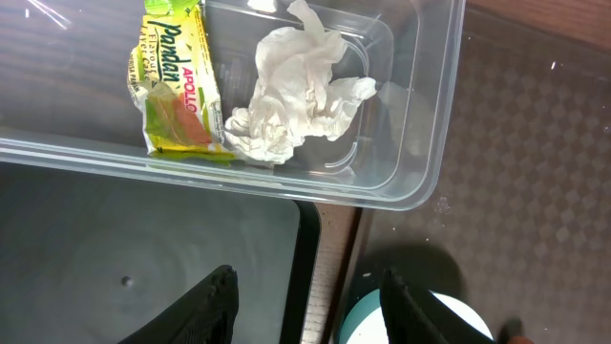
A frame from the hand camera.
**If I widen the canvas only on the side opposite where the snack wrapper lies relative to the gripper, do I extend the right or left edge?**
right

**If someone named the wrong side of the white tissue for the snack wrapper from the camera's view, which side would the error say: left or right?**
right

